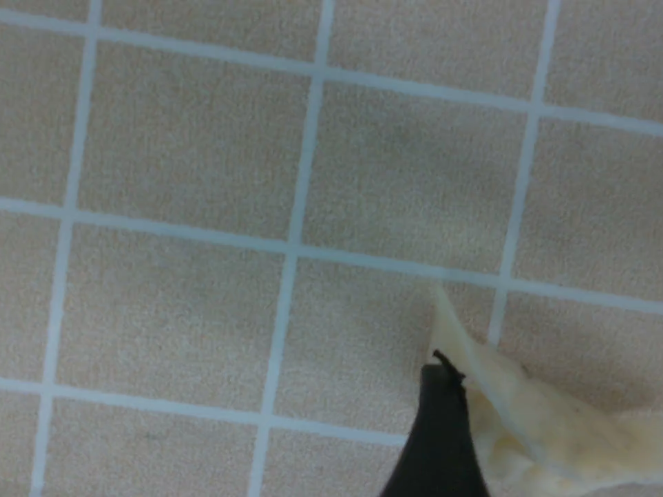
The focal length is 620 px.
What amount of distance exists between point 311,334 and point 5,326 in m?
0.069

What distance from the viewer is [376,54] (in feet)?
0.469

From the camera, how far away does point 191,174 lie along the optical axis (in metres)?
0.144

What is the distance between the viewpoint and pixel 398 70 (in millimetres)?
143

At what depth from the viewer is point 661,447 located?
0.148 m

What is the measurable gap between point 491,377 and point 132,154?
0.096 metres

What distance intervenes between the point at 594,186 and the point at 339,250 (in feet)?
0.204

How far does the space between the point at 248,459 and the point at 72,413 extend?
0.042 metres

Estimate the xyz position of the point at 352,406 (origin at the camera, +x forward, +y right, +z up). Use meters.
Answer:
(0.147, 0.005, -0.037)

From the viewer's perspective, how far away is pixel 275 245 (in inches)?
5.72

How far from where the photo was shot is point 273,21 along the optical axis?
14.3 centimetres

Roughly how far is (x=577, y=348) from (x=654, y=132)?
2.15 inches

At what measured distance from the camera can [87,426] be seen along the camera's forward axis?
0.484 feet

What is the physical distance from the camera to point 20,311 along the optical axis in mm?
146

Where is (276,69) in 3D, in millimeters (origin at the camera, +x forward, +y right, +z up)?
(143, -12, 41)

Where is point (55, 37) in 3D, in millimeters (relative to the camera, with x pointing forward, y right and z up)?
(143, -61, 46)

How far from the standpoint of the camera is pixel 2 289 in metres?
0.146
